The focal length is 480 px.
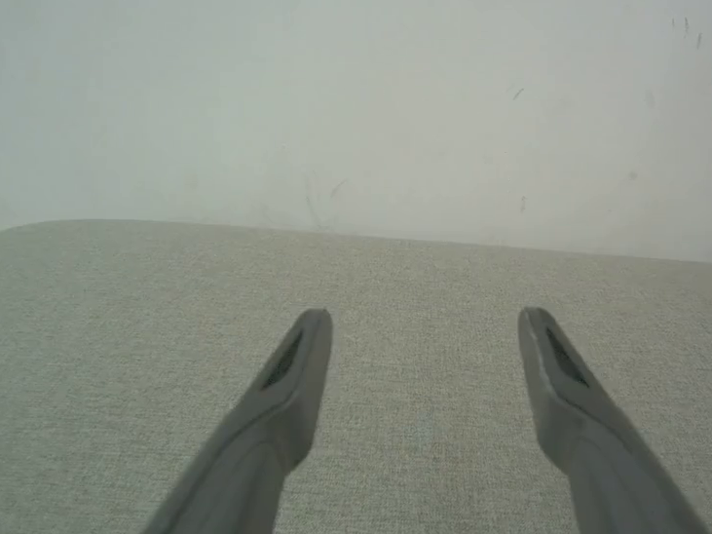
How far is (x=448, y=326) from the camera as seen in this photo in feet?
1.018

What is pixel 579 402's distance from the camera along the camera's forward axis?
2.70 inches

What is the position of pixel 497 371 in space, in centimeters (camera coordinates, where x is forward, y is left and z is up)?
(26.9, -8.1, -6.1)

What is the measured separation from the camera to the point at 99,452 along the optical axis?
0.805ft

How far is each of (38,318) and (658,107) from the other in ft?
1.926

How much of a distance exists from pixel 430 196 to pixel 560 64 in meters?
0.209

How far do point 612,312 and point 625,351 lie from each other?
41 millimetres

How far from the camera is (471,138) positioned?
1.740ft

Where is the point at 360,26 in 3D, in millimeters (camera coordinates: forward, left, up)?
(488, -4, 246)

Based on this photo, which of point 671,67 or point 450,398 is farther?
point 671,67

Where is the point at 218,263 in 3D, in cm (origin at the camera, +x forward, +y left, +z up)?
(40.7, 10.8, 0.3)

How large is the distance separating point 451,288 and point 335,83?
0.956ft

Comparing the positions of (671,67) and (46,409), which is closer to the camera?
(46,409)

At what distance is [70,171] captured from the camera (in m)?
0.650

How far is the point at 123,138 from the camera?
611mm

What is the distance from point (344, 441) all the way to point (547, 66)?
1.411 ft

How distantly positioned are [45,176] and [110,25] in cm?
22.7

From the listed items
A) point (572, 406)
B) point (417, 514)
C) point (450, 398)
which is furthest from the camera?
point (450, 398)

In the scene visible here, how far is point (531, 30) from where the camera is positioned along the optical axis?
0.456 m

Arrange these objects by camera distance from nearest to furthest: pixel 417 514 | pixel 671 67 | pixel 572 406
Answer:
pixel 572 406 → pixel 417 514 → pixel 671 67

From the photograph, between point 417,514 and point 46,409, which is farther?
point 46,409

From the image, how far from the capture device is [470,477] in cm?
21.4

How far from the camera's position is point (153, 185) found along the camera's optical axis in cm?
64.2
